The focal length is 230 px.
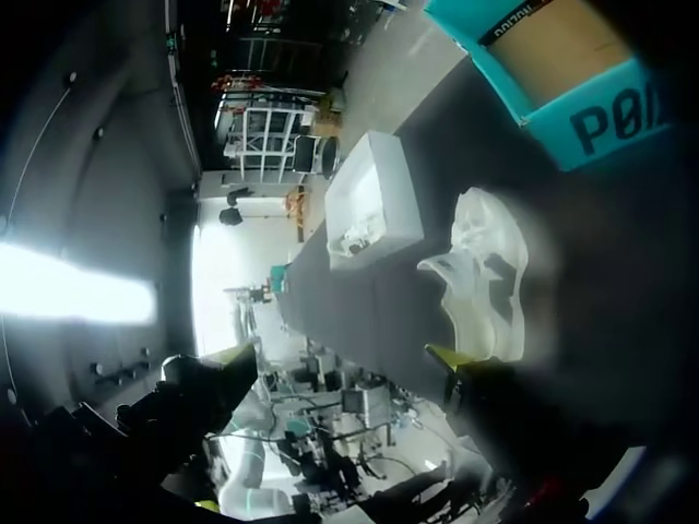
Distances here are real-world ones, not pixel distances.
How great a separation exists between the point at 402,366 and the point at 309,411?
74.14 inches

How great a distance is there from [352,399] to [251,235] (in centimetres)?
392.7

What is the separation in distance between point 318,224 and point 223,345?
3.108m

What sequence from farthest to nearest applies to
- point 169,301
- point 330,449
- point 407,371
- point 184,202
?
point 184,202 > point 169,301 > point 330,449 > point 407,371

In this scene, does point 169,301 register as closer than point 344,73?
No

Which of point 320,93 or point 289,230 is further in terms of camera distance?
point 289,230

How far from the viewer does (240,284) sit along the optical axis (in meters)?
4.424

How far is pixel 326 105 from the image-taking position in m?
2.814

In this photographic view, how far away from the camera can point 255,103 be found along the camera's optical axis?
239.3 centimetres

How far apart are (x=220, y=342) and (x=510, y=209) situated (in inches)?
196.00

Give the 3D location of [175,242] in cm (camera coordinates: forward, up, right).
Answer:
(398.6, 47.2, -357.7)

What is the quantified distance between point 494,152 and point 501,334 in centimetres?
28.6

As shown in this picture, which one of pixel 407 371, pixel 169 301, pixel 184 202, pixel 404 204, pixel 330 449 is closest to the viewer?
pixel 404 204

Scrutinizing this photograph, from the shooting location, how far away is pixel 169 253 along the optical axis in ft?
12.834

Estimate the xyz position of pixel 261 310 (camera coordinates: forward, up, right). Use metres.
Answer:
(4.232, -0.883, -1.570)

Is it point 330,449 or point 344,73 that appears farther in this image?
point 344,73

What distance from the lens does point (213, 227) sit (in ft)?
14.512

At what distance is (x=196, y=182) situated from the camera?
4319mm

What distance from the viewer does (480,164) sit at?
0.322 m

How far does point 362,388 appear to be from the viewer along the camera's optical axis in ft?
6.178

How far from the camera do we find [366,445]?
96.42 inches

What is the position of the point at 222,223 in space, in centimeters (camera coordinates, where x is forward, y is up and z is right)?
(437.3, 88.3, -254.8)

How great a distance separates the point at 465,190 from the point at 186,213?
5.352 m
